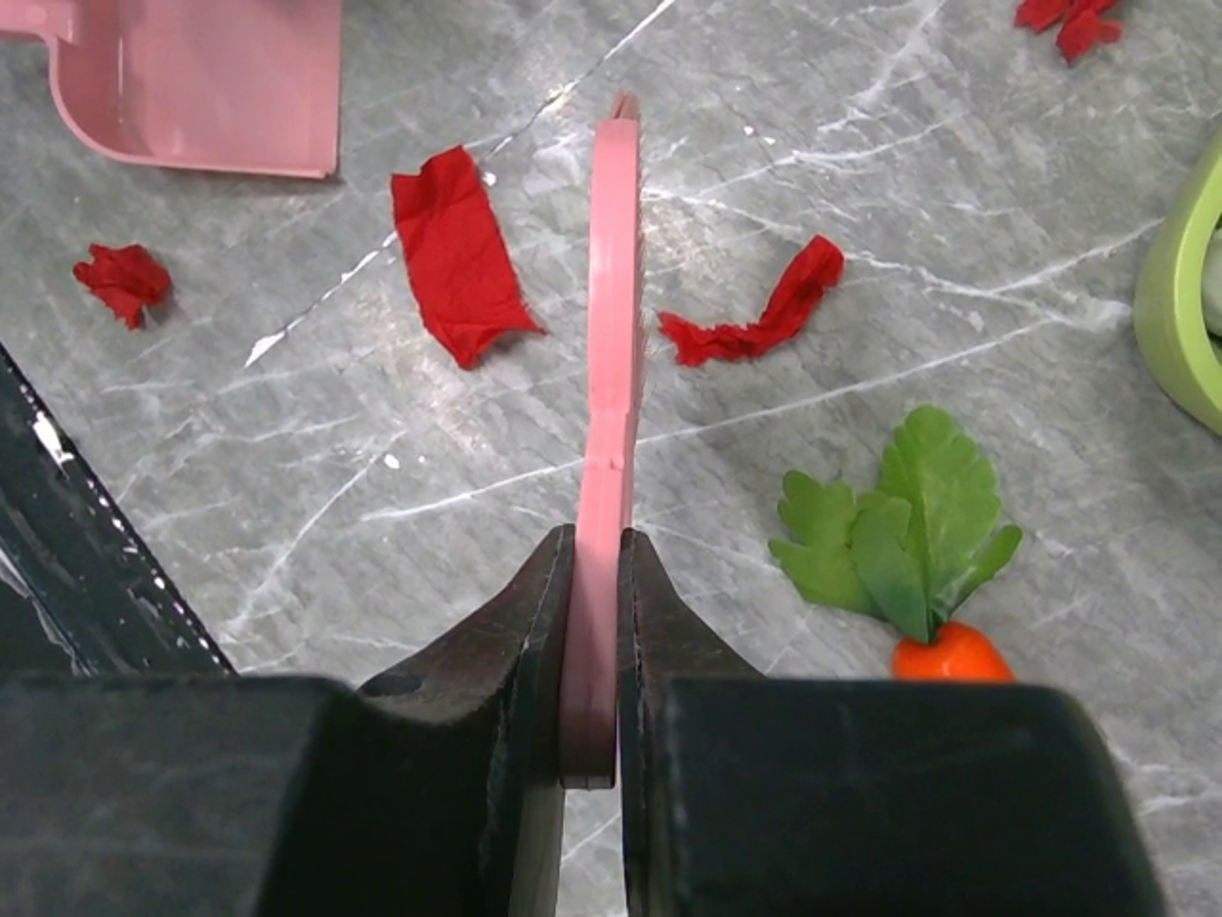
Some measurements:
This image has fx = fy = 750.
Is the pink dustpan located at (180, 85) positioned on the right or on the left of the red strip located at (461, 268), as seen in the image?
left
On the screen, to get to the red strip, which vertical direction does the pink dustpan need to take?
down
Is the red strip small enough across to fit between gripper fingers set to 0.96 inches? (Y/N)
N
